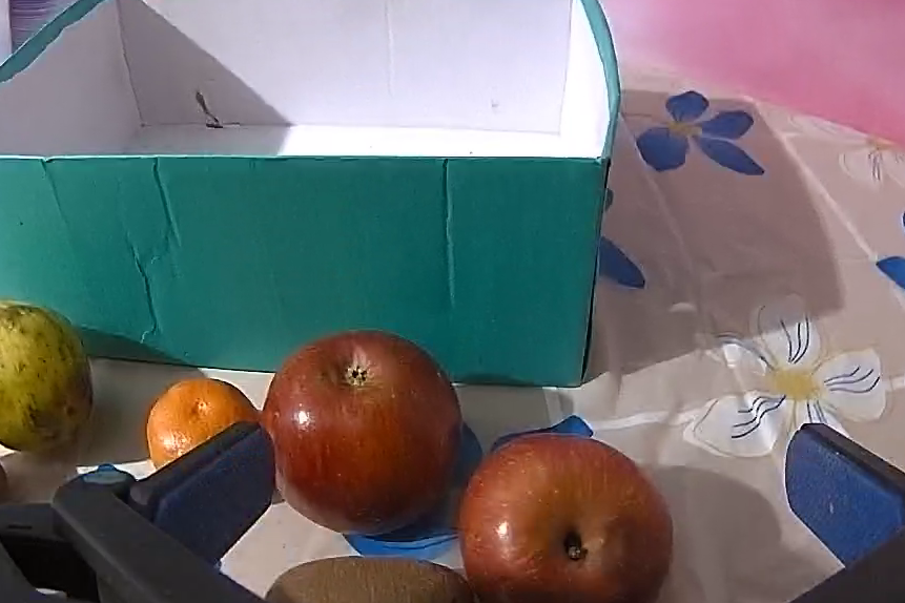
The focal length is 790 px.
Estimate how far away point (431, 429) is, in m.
0.246
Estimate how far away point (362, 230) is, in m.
0.259
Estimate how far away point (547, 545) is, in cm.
20.9
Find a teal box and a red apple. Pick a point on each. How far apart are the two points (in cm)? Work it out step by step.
Teal box: pixel (233, 165), depth ≈ 24.3 cm
Red apple: pixel (567, 535), depth ≈ 21.2 cm
Difference in the image plane ≈ 15.2 cm
Depth difference = 24.3 − 21.2 = 3.1 cm
Total distance = √(difference in the image plane² + depth difference²) = √(15.2² + 3.1²) = 15.5 cm
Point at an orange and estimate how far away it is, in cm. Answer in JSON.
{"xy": [199, 407], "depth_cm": 25.6}
